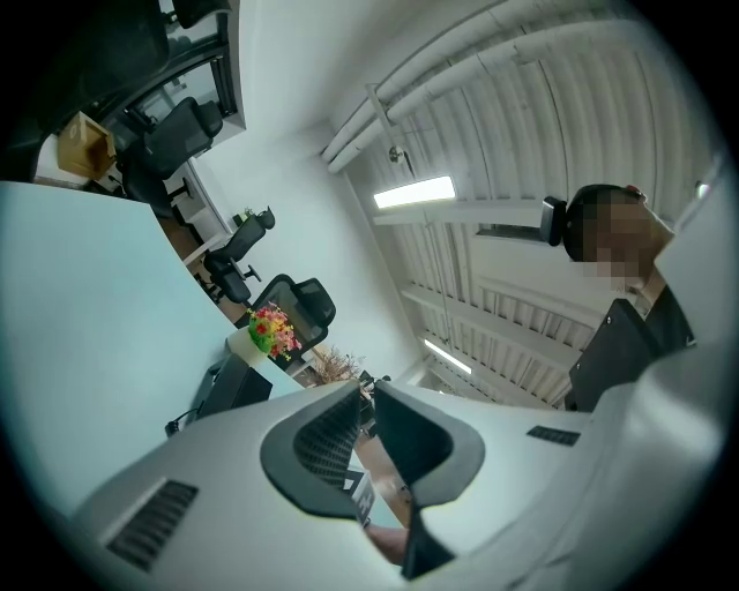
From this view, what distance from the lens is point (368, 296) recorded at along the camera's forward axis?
402.1cm

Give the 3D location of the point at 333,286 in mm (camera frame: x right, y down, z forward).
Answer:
(-791, -187, 3512)

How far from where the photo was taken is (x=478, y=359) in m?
4.011

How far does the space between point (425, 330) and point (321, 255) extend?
3.928m

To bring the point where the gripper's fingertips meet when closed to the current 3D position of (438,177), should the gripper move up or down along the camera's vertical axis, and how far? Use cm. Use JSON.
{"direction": "up", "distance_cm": 123.1}

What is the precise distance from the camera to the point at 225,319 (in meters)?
0.549

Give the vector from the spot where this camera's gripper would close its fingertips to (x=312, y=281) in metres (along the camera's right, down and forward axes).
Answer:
(-0.406, -0.153, 1.021)

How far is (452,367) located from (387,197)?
503.6 cm

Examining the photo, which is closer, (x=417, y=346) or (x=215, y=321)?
(x=215, y=321)

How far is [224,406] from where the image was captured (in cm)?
23.8

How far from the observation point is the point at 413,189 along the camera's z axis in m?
1.802

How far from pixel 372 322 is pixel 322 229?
2423mm

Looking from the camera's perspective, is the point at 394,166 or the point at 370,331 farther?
the point at 370,331

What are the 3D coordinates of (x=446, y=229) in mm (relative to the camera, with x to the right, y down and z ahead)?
(1196, -1076, 2574)

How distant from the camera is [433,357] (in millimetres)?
5581

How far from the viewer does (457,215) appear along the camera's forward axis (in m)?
1.924

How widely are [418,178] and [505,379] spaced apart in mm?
4783

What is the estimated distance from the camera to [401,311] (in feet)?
15.368

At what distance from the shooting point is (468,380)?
465.8cm

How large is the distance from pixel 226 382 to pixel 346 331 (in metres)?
3.725

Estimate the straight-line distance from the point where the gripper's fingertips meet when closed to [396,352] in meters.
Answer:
5.193

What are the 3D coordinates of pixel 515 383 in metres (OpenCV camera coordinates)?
(3.459, 2.120, 3.227)

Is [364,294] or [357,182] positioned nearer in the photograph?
[357,182]

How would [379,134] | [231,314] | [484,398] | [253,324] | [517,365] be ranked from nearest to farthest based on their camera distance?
[253,324] → [379,134] → [231,314] → [517,365] → [484,398]

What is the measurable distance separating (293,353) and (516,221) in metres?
2.344

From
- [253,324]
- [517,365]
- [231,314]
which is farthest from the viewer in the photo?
[517,365]

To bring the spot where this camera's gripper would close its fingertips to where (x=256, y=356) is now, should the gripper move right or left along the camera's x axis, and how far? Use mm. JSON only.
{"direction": "left", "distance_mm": 368}
